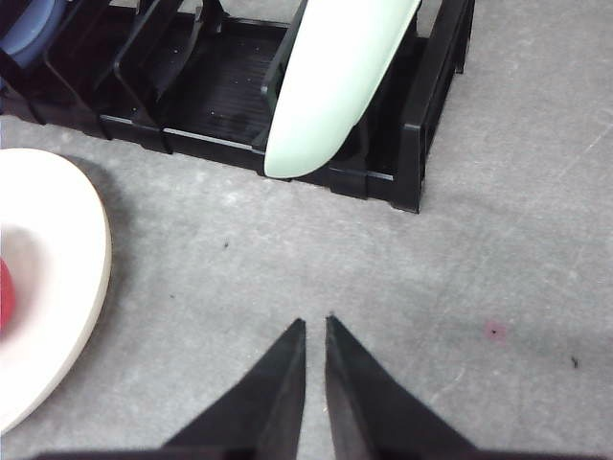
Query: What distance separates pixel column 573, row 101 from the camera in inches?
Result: 10.3 inches, roughly.
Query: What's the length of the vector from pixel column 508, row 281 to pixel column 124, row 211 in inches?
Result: It comes to 9.6 inches.
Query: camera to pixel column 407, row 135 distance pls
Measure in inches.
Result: Its depth is about 7.5 inches.
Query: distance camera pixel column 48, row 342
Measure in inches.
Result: Roughly 10.5 inches from the viewpoint.
